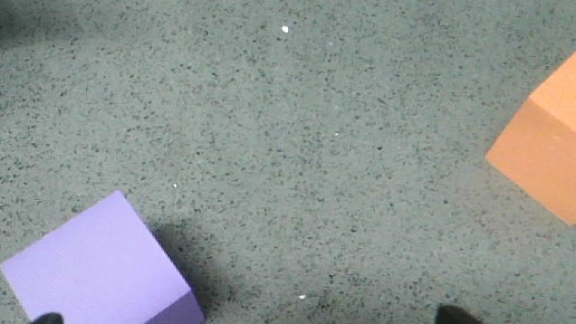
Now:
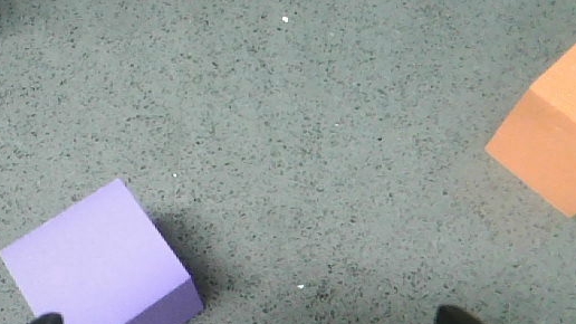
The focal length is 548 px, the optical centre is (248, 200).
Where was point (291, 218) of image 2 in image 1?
[292, 228]
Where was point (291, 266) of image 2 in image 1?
[292, 276]
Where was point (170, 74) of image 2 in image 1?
[170, 84]
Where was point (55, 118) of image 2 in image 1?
[55, 130]
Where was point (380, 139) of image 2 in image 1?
[380, 148]
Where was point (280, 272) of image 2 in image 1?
[281, 282]
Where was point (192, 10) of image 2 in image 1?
[192, 21]
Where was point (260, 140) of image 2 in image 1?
[260, 149]
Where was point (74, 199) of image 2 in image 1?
[74, 210]
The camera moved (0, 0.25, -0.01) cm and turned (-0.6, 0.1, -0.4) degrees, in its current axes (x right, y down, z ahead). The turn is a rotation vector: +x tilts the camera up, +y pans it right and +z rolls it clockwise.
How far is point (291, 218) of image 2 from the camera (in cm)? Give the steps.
Match in image 1: (292, 228)
Lens distortion: small
Without the rotation = (292, 228) rotated by (0.6, -0.1, 0.4) degrees = (291, 223)
Parallax in y = 223 − 218 = 5 px, too small to triangulate
Depth ≈ 30.7 cm
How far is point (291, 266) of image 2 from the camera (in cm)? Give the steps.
Match in image 1: (292, 276)
Lens distortion: small
Without the rotation = (292, 276) rotated by (0.6, -0.1, 0.4) degrees = (290, 270)
Parallax in y = 270 − 266 = 4 px, too small to triangulate
Depth ≈ 29.6 cm
